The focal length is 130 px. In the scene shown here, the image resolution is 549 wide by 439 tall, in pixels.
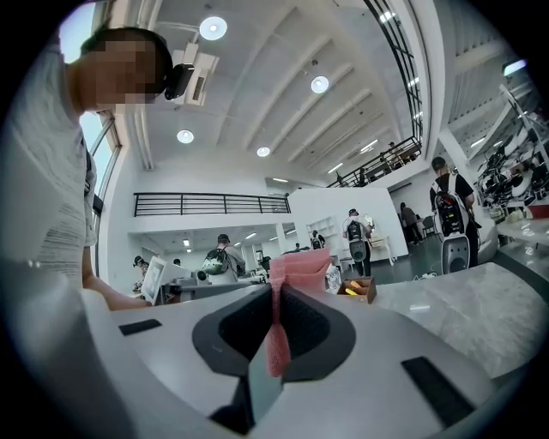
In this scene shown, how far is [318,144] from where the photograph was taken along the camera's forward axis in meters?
5.719

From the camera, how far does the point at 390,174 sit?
3612mm

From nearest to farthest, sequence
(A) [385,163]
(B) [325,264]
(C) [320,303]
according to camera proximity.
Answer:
(C) [320,303], (B) [325,264], (A) [385,163]

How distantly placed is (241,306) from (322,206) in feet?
16.846

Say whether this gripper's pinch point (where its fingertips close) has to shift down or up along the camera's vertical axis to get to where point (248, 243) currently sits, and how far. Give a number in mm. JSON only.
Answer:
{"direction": "down", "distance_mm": 1012}

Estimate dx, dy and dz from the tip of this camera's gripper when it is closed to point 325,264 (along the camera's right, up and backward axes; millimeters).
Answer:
(55, 10, -12)

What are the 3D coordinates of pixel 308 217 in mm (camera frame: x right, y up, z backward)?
(1328, 123, -5326)

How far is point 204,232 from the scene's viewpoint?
4058mm

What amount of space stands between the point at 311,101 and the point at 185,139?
4.618m

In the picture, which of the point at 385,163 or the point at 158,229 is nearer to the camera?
the point at 158,229

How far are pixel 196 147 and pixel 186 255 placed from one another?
4366 millimetres

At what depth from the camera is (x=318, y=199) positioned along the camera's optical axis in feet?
16.357

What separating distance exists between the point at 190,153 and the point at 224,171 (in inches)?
60.23

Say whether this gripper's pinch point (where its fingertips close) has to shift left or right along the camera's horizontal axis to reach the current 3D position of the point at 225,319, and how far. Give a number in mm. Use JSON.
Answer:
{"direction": "left", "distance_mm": 19}

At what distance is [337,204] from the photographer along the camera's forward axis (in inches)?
171.04

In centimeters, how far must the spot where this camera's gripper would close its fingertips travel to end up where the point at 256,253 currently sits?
582.9

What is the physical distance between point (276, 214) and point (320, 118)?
4548 millimetres

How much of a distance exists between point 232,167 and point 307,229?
4.062 metres

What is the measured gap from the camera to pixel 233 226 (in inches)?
173.70

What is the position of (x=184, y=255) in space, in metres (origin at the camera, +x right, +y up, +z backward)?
(-3.696, -1.437, -4.473)

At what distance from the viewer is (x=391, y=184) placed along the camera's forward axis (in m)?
3.603

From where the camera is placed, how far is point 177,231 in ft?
11.101

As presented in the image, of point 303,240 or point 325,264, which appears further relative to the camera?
point 303,240

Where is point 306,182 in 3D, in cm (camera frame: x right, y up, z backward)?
(165.6, 211.0, -689.2)

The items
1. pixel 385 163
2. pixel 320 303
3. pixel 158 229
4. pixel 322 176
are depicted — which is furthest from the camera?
pixel 322 176

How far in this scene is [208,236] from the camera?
4.392 meters

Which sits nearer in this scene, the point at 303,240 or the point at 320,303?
the point at 320,303
